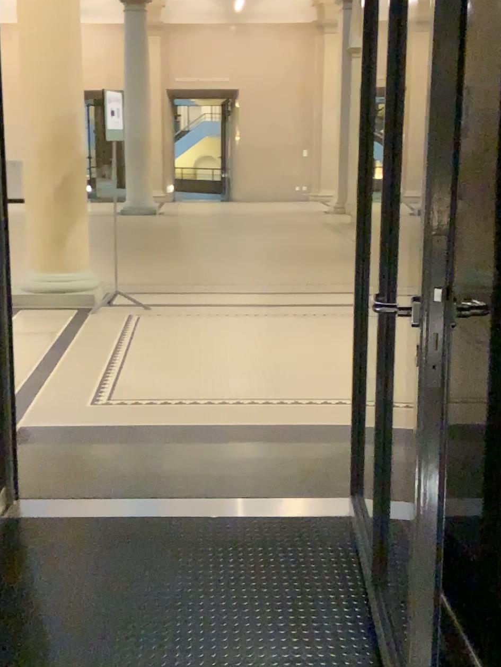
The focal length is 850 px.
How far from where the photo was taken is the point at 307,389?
15.3 ft

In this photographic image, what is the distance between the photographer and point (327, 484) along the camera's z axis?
3535 mm

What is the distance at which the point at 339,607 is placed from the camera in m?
2.68

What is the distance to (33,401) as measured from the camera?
446cm

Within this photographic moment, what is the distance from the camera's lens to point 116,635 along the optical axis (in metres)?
2.53

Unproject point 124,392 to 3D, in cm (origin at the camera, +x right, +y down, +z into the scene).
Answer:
(-68, 32, 461)

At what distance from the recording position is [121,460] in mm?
3771

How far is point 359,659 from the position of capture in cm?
245

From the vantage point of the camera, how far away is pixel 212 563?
9.56ft

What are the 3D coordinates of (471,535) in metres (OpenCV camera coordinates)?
(0.70, 0.64, 2.78)

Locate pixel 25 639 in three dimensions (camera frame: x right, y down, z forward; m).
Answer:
(-0.66, 0.89, 2.50)

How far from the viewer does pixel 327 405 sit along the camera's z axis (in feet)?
14.6
